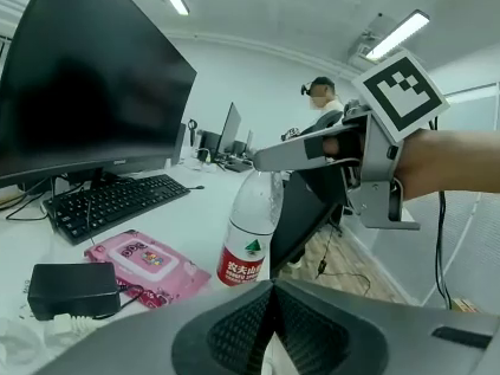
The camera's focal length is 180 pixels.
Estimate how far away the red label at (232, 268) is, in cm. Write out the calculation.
Real size ≈ 5.6 cm
Edge pixels: (218, 264), (257, 275)
Size in the image = √((257 - 218)² + (275 - 264)²) = 41 px
Depth = focal length · real size / size in the image = 180 · 5.6 / 41 = 24.6 cm
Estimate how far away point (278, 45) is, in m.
2.77
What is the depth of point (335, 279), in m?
1.66
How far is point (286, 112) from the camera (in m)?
3.23
